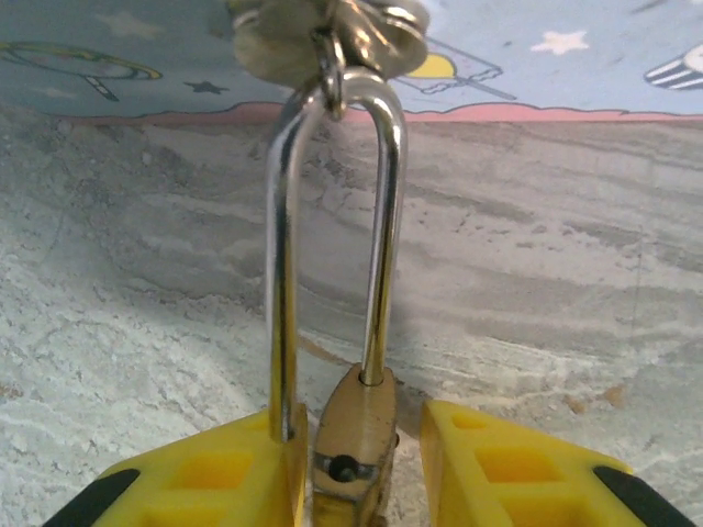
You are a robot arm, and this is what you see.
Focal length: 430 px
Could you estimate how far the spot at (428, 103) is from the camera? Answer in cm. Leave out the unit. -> 7.9
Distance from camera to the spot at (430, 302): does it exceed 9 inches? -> no
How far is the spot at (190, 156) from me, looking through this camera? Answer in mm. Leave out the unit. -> 100
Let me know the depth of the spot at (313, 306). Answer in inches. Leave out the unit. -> 3.8
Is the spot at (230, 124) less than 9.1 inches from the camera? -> yes
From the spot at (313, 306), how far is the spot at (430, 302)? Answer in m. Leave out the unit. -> 0.026
